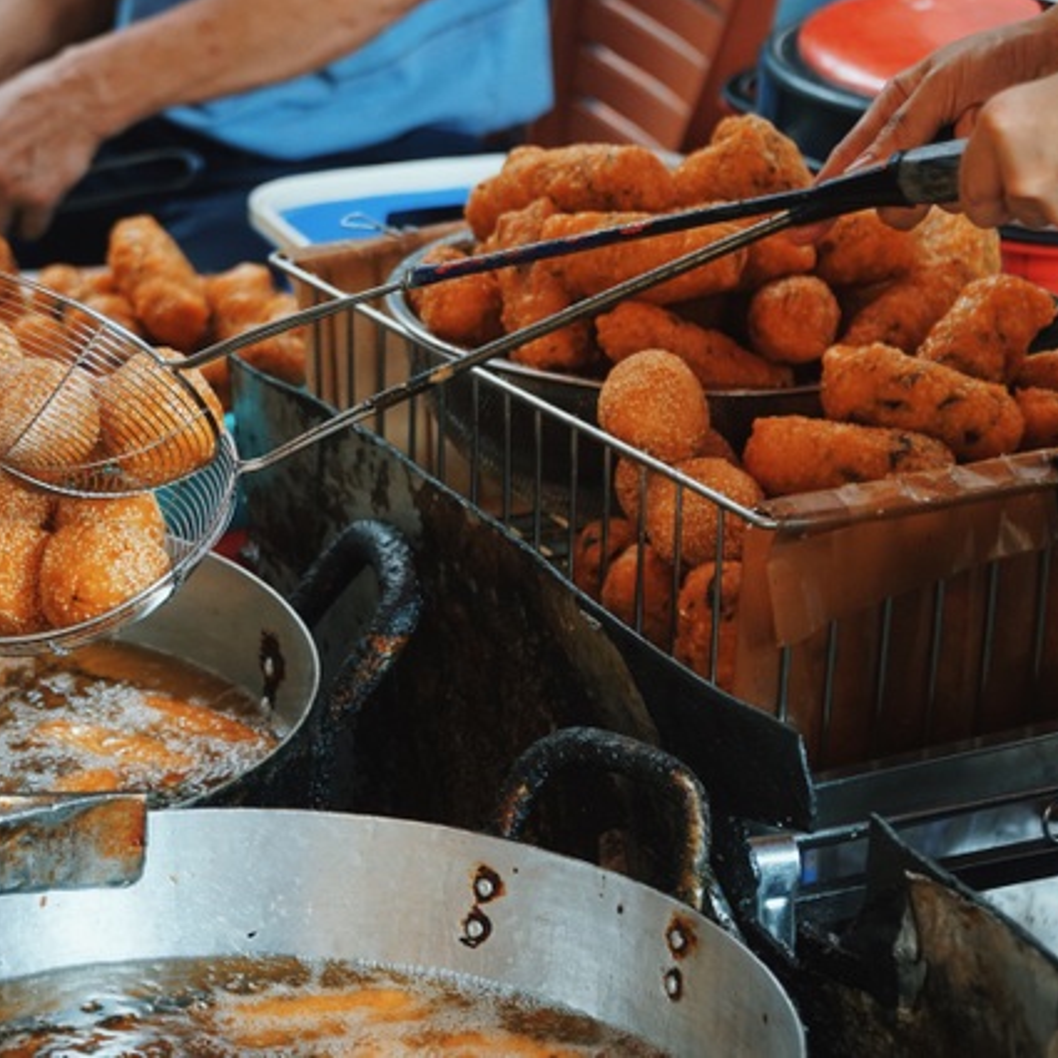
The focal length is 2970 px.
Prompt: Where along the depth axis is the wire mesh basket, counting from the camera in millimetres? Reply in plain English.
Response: Looks like 1073 mm.

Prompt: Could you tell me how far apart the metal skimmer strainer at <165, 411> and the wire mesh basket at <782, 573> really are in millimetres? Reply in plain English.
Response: About 257 mm.

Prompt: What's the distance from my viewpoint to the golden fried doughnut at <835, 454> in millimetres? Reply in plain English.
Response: The depth is 1161 mm.

